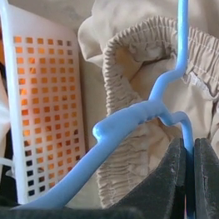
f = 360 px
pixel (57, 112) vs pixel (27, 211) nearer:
Pixel (27, 211).
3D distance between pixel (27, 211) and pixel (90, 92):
16.5 inches.
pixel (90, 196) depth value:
18.8 inches.
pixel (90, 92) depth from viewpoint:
17.9 inches.
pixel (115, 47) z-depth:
11.8 inches.
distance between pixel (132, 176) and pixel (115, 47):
4.4 inches.
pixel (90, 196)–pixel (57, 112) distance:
4.9 inches.
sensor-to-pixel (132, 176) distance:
12.8 inches.
